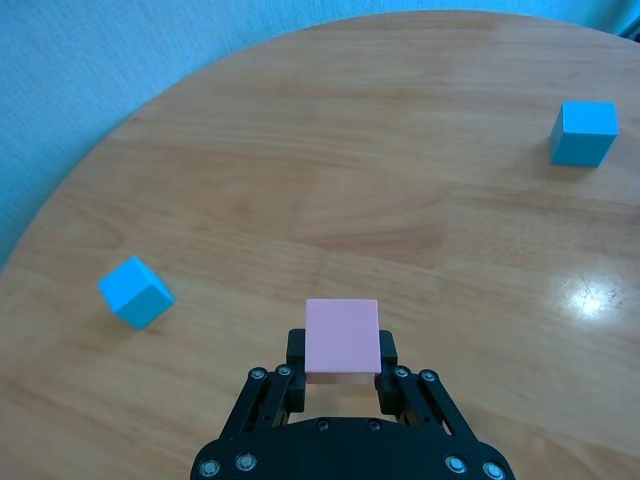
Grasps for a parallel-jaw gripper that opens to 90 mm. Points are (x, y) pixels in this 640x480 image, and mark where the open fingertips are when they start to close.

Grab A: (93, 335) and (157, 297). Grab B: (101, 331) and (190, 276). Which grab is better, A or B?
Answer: B

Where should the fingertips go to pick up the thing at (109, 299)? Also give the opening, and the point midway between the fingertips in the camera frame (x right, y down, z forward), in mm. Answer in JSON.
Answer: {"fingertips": [[111, 323], [175, 274]], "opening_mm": 53, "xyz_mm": [-120, 38, 273]}

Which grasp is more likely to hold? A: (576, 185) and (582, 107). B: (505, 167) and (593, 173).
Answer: A

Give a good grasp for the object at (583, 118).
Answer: [[534, 141], [621, 146]]

